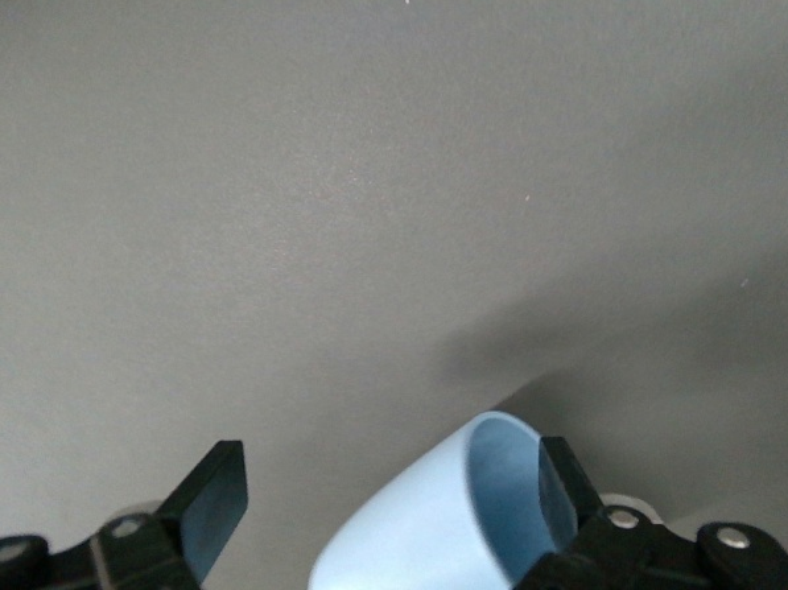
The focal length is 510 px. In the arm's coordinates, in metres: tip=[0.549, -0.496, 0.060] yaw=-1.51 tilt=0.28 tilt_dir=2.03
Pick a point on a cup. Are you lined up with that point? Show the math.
Cup: pixel (423, 537)
Spot straight below the gripper: (442, 388)
Gap right in the picture ≈ 0.012 m, ignoring height (the point only appears left of the landing spot because of the viewpoint)
Gap up in the picture ≈ -0.017 m
Picture right, in the arm's axes = (cos(yaw), sin(yaw)) = (cos(-1.51), sin(-1.51)) = (0.061, -0.998)
Picture up, in the arm's axes = (-sin(yaw), cos(yaw)) = (0.998, 0.061)
Move = gap right × picture right + gap up × picture up = 0.012 × (0.061, -0.998) + (-0.017) × (0.998, 0.061) = (-0.016, -0.013) m
New position = tip + move = (0.549, -0.496) + (-0.016, -0.013) = (0.533, -0.509) m
Distance to move = √((-0.016)² + (-0.013)²) = 0.021 m
Lined up (within 0.02 m)? 0.021 ≥ 0.02, so no
